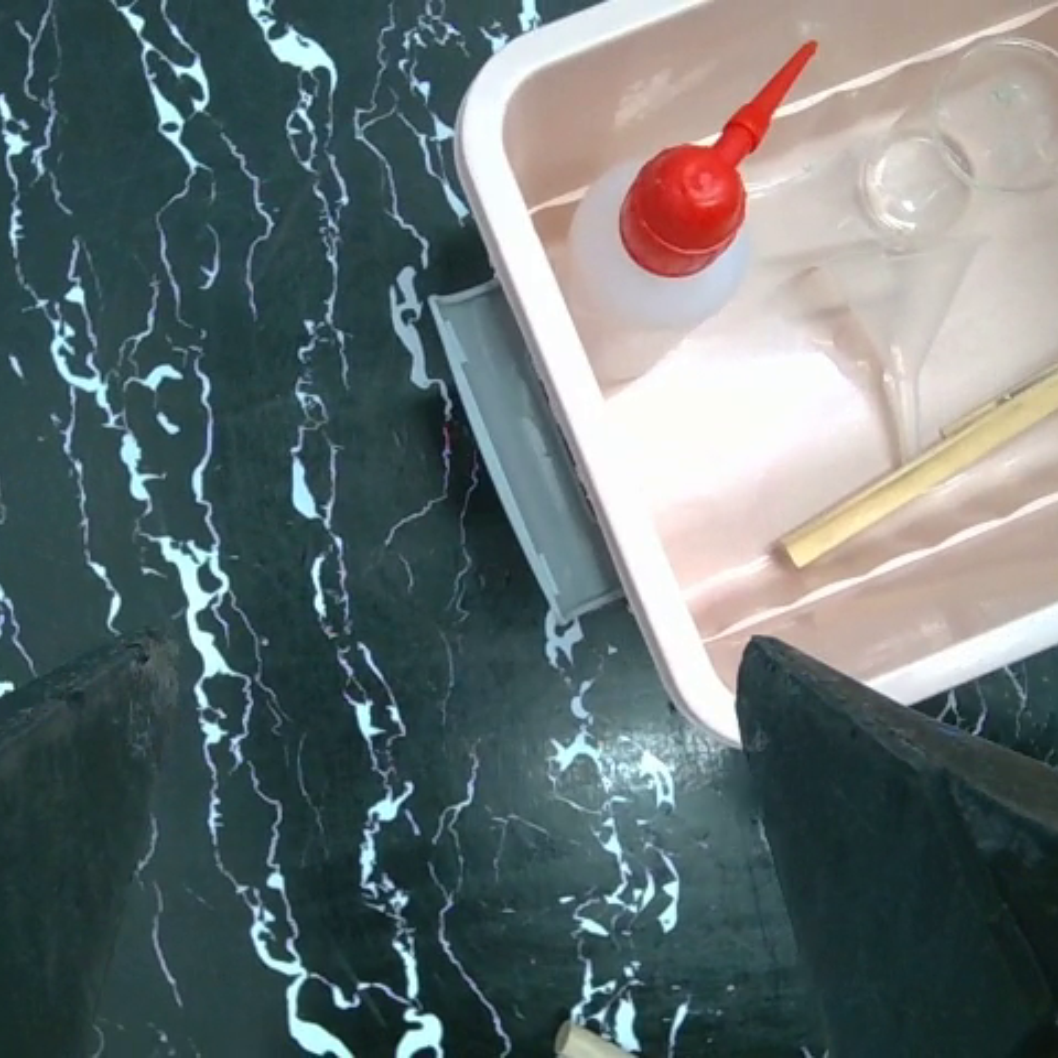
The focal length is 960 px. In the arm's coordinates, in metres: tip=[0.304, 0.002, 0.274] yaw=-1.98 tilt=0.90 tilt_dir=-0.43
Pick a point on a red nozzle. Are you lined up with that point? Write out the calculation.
Red nozzle: pixel (675, 221)
Going straight down, the gripper lands at: (439, 595)
Error right in the image ≈ 0.065 m
Error up in the image ≈ 0.110 m
Image right, in the arm's axes = (cos(yaw), sin(yaw)) = (cos(-1.98), sin(-1.98)) = (-0.398, -0.917)
Image up, in the arm's axes = (-sin(yaw), cos(yaw)) = (0.917, -0.398)
Move = error right × image right + error up × image up = 0.065 × (-0.398, -0.917) + 0.110 × (0.917, -0.398) = (0.075, -0.103) m
Goal = tip + move = (0.304, 0.002) + (0.075, -0.103) = (0.379, -0.101) m
Length of the move = √(0.075² + (-0.103)²) = 0.127 m
Lined up (within 0.02 m)? 0.127 ≥ 0.02, so no
